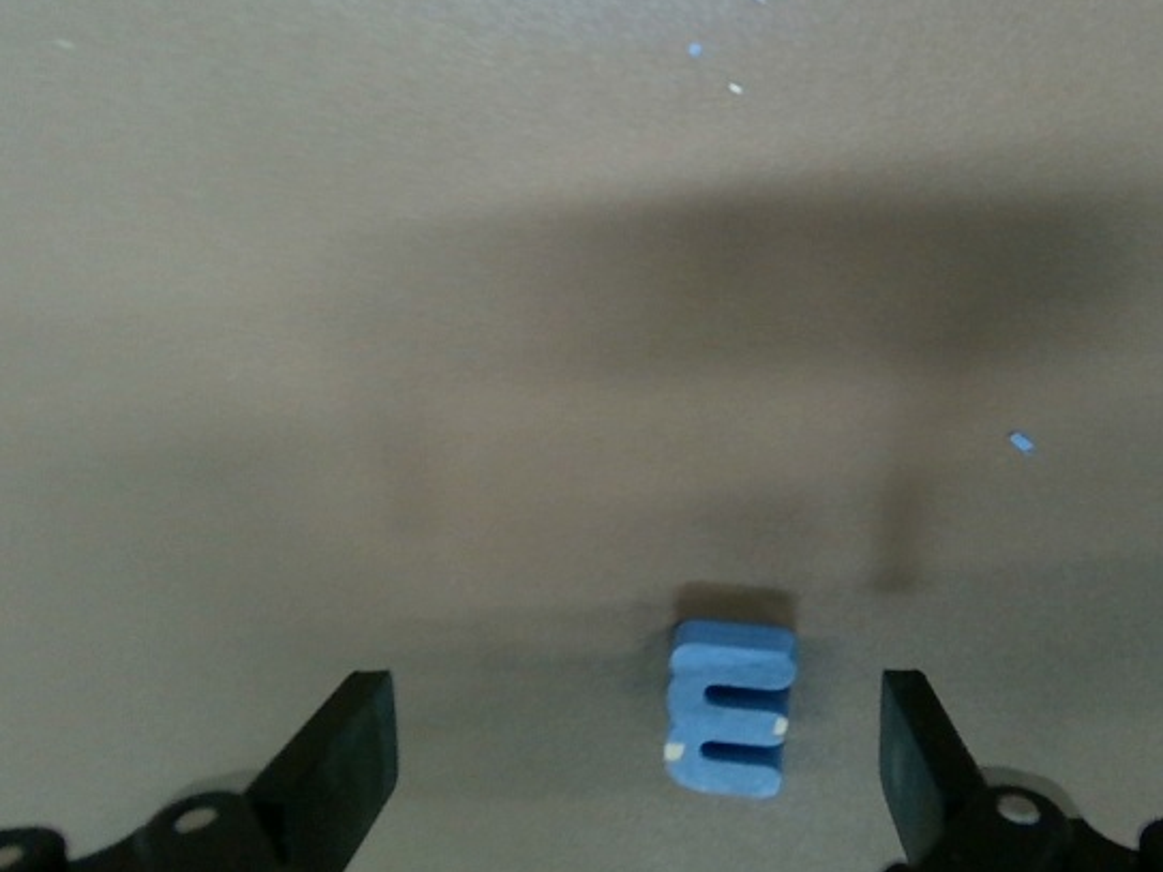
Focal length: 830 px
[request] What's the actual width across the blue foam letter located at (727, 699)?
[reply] 24 millimetres
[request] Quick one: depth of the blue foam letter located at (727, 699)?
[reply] 162 millimetres
